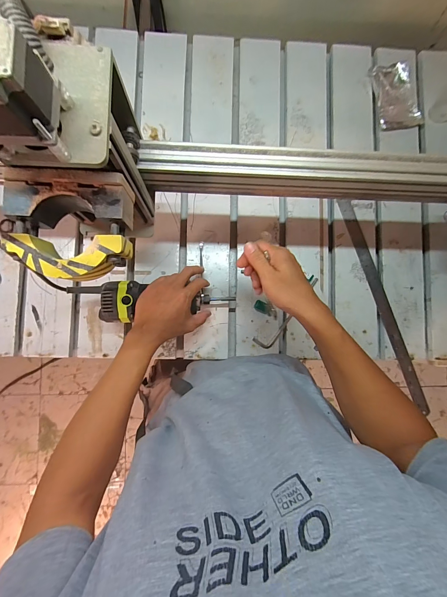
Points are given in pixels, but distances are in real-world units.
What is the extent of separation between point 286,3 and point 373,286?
81.1 centimetres

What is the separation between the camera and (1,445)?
49.13 inches

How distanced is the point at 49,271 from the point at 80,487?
24.1cm

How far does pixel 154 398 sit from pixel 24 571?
0.375 meters

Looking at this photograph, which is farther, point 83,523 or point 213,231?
point 213,231

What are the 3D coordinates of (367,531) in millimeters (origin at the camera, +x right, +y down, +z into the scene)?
(87, 140, 165)

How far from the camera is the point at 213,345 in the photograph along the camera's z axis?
552mm

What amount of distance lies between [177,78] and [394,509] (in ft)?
2.475

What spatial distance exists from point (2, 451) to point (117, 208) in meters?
1.535

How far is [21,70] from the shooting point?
17.3 centimetres

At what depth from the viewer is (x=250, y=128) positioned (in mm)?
587

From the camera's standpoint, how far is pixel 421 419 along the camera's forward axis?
1.142 ft

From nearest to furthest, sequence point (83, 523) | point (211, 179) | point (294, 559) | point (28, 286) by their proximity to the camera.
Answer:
point (294, 559)
point (83, 523)
point (211, 179)
point (28, 286)

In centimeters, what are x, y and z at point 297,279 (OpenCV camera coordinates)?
(10.0, -2.5, 37.1)

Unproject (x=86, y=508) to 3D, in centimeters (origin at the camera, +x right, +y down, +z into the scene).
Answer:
(-15.2, 23.2, 30.4)

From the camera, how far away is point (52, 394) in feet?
4.214

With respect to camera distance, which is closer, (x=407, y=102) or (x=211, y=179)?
(x=211, y=179)

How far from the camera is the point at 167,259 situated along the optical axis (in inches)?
22.05

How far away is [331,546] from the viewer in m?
0.161

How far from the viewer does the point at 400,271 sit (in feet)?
1.911

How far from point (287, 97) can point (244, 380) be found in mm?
596

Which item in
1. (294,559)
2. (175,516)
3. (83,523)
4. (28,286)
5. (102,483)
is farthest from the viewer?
(28,286)

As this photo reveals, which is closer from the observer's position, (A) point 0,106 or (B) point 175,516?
(A) point 0,106
